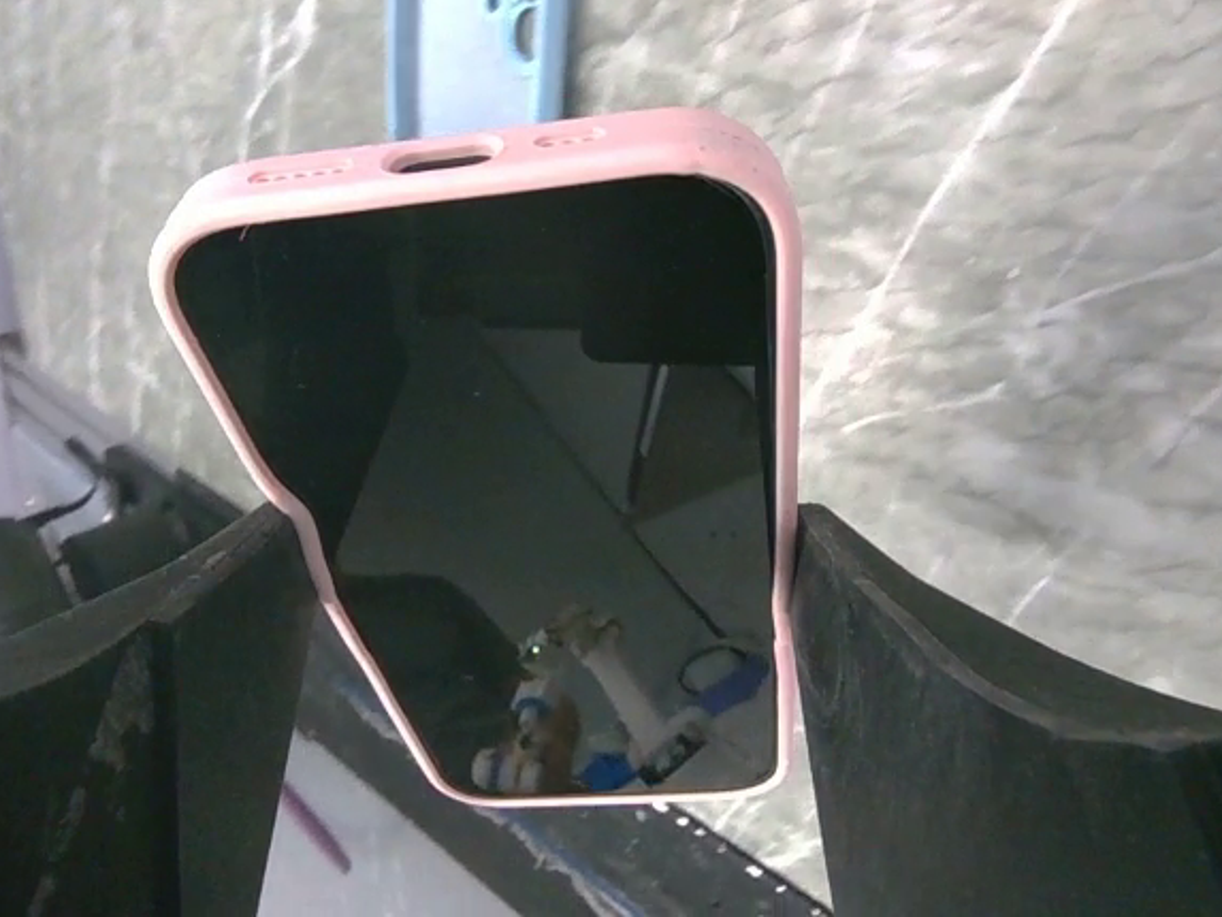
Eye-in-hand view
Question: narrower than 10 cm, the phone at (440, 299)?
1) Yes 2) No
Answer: 1

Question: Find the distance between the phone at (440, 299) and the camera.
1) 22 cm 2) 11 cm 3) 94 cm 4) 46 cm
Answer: 2

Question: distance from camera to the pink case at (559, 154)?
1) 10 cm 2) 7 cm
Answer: 1

